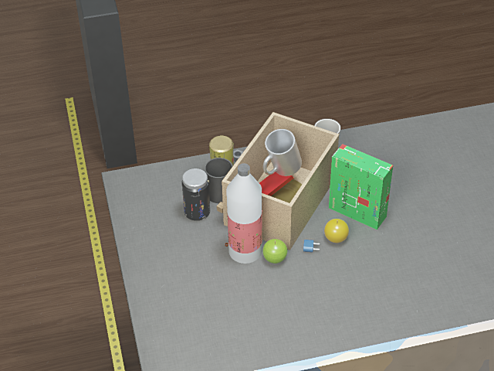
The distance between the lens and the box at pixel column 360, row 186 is 2.66 metres.
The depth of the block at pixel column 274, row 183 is 2.78 metres.
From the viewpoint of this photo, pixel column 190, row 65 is 4.64 metres away.
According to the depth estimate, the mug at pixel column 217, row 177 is 2.74 metres from the camera.
